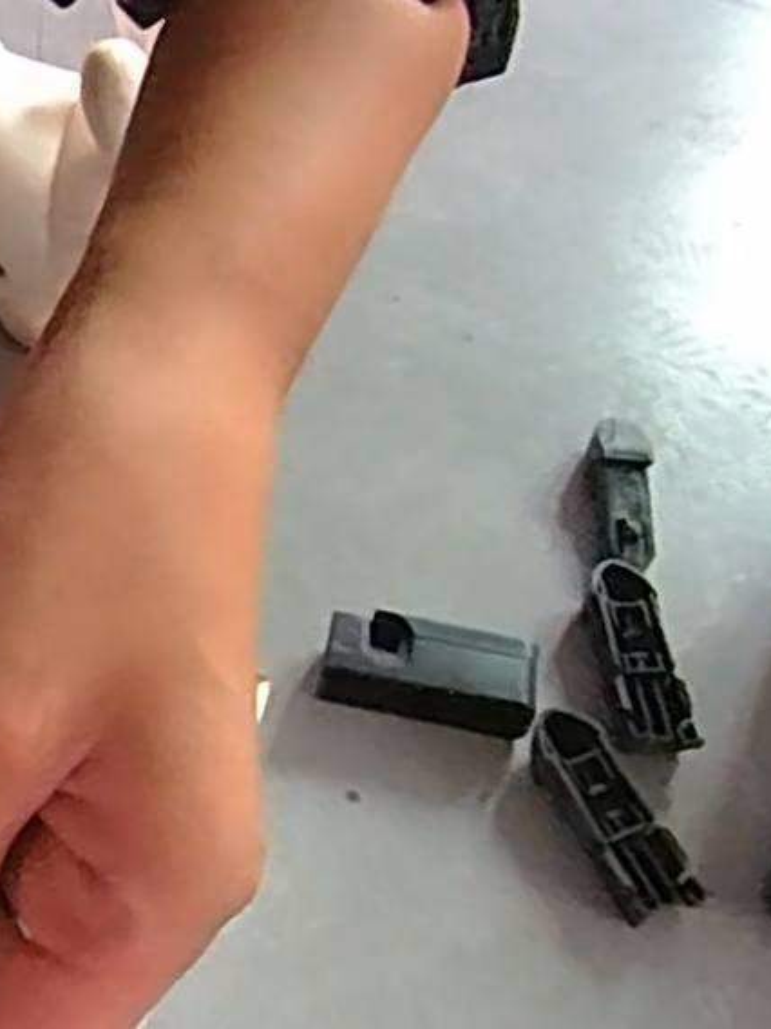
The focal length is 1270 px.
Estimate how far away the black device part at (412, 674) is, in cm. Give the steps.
Edge pixels: (324, 648), (535, 694)
True size ≈ 6.0 cm
Size in the image = √((535 - 324)² + (694 - 648)²) = 216 px
Depth = focal length × true size / size in the image = 1270 × 6.0 / 216 = 35.3 cm
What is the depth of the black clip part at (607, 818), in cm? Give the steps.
Edge pixels: (543, 711), (669, 907)
True size ≈ 6.1 cm
Size in the image = √((669 - 543)² + (907 - 711)²) = 233 px
Depth = focal length × true size / size in the image = 1270 × 6.1 / 233 = 33.2 cm
